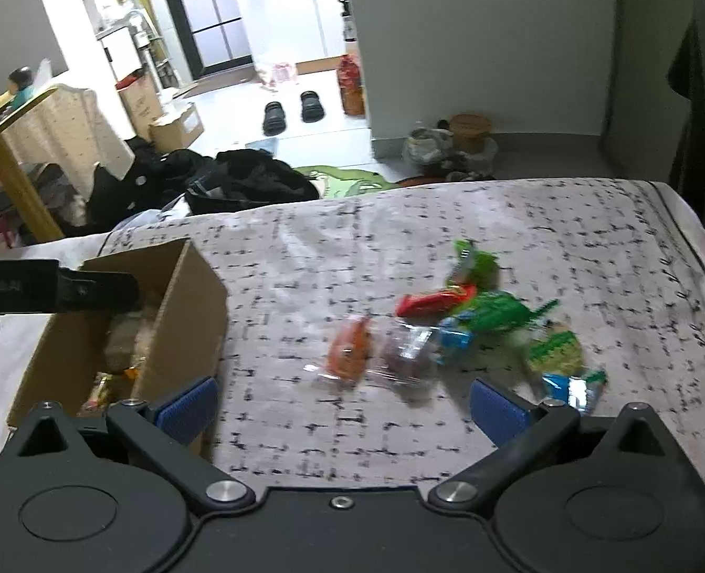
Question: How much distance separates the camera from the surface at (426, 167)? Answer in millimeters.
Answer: That's 1259 mm.

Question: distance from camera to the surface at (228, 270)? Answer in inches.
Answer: 17.8 in or so.

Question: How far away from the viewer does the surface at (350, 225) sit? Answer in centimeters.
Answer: Roughly 45.4 cm.

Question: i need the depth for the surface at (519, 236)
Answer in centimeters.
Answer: Looks like 38.4 cm.

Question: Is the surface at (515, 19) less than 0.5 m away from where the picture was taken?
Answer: No.

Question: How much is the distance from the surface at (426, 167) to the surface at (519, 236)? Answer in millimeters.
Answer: It comes to 943 mm.

